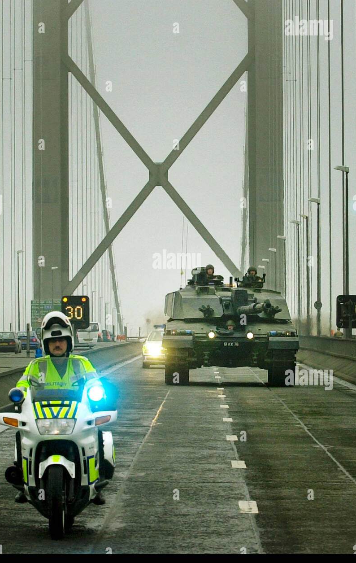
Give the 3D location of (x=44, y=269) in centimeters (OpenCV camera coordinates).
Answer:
(-549, -48, 4934)

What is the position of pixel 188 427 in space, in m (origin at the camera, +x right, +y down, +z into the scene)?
(0.14, 1.87, 15.36)

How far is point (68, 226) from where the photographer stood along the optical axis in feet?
168

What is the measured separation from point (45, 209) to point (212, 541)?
43.6m

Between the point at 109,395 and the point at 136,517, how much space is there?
960 mm

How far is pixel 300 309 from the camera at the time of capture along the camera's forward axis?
208ft

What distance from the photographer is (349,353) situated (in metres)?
31.4

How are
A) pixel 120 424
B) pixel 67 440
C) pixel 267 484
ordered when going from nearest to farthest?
1. pixel 67 440
2. pixel 267 484
3. pixel 120 424

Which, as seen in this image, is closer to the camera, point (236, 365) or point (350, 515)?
point (350, 515)

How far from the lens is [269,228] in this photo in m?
50.7

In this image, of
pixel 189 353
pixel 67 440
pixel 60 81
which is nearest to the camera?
pixel 67 440

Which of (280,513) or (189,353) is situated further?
(189,353)

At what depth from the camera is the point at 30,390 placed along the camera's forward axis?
768 centimetres

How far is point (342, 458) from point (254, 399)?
31.5ft

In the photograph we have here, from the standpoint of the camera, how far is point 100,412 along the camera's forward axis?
768 cm

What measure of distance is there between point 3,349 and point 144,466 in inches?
1880

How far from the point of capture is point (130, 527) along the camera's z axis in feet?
25.6

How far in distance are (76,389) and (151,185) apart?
4660 centimetres

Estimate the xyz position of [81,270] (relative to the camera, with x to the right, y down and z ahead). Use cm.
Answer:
(-416, -49, 5190)

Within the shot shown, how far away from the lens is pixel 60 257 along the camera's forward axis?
49339 mm

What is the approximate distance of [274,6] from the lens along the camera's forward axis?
52485 millimetres

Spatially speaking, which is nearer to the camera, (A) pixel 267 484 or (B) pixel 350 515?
(B) pixel 350 515

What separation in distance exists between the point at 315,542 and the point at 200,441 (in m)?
6.24
